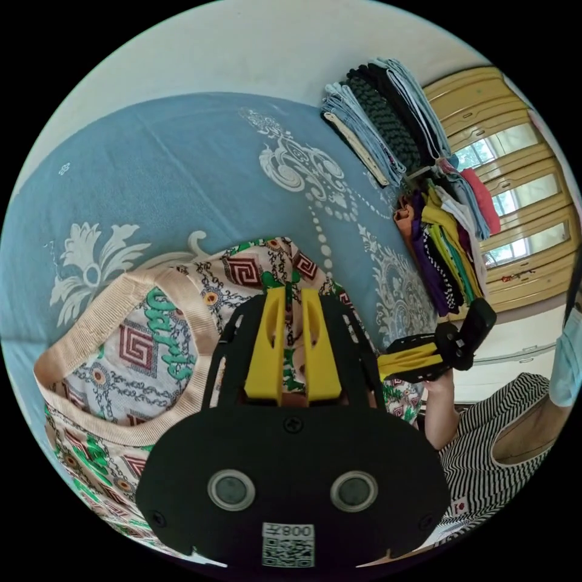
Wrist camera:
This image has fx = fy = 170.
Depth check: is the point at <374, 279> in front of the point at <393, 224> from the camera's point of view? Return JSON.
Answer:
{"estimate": true}
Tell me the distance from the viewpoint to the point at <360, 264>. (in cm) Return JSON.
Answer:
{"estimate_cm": 26.8}
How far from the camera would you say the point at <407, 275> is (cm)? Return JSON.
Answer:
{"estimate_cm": 37.3}
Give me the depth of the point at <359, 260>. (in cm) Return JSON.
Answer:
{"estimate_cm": 26.9}
